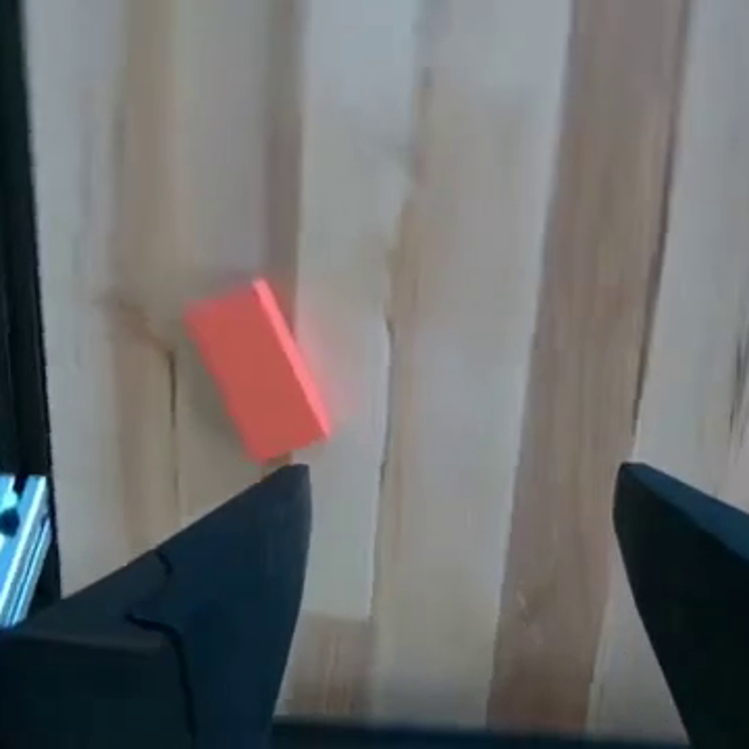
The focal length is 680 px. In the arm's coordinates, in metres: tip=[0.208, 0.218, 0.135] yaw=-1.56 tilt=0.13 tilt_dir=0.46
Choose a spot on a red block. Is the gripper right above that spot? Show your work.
Red block: pixel (259, 373)
Spot straight below the gripper: (458, 331)
Gap right in the picture ≈ -0.071 m
Gap up in the picture ≈ -0.012 m
Picture right, in the arm's axes = (cos(yaw), sin(yaw)) = (cos(-1.56), sin(-1.56)) = (0.011, -1.000)
Picture up, in the arm's axes = (-sin(yaw), cos(yaw)) = (1.000, 0.011)
Move = gap right × picture right + gap up × picture up = -0.071 × (0.011, -1.000) + (-0.012) × (1.000, 0.011) = (-0.013, 0.071) m
Target = tip + move = (0.208, 0.218) + (-0.013, 0.071) = (0.195, 0.289) m
Distance to move = √((-0.013)² + 0.071²) = 0.072 m
Lined up (within 0.02 m)? 0.072 ≥ 0.02, so no
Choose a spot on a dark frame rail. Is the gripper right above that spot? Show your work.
Dark frame rail: pixel (7, 313)
Spot straight below the gripper: (458, 331)
Gap right in the picture ≈ -0.167 m
Gap up in the picture ≈ 0.008 m
Picture right, in the arm's axes = (cos(yaw), sin(yaw)) = (cos(-1.56), sin(-1.56)) = (0.011, -1.000)
Picture up, in the arm's axes = (-sin(yaw), cos(yaw)) = (1.000, 0.011)
Move = gap right × picture right + gap up × picture up = -0.167 × (0.011, -1.000) + 0.008 × (1.000, 0.011) = (0.006, 0.167) m
Target = tip + move = (0.208, 0.218) + (0.006, 0.167) = (0.214, 0.385) m
Distance to move = √(0.006² + 0.167²) = 0.167 m
Lined up (within 0.02 m)? 0.167 ≥ 0.02, so no
